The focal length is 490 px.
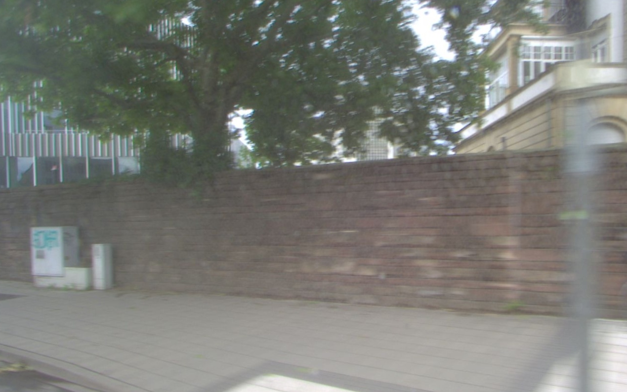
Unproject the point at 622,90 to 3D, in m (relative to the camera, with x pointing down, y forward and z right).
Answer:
(-0.66, 2.98, 1.99)

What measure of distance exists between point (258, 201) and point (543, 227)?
4.99m

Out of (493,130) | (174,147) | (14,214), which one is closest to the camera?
(174,147)

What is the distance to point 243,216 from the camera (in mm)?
9326

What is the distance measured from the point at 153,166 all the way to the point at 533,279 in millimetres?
7302

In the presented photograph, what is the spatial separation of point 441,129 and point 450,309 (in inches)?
399

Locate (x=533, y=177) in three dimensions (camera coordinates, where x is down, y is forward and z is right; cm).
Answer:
(-26, 660, 311)

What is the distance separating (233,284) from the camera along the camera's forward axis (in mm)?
9422

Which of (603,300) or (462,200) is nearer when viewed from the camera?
(603,300)

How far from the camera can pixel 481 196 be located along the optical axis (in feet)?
22.8

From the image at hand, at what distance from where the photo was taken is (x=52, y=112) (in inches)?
778

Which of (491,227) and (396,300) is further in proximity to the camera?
(396,300)

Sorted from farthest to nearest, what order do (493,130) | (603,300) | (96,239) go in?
(493,130) → (96,239) → (603,300)

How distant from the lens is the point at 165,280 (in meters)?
10.4

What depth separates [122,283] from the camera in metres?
11.2

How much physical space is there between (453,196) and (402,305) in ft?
6.06

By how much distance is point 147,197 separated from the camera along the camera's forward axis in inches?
421

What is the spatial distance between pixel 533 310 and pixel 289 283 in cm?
418

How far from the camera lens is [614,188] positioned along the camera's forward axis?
5887 millimetres

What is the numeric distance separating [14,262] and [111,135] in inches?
293

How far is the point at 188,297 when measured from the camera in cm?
924

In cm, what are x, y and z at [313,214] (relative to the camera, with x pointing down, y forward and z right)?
(31, 852, 2)
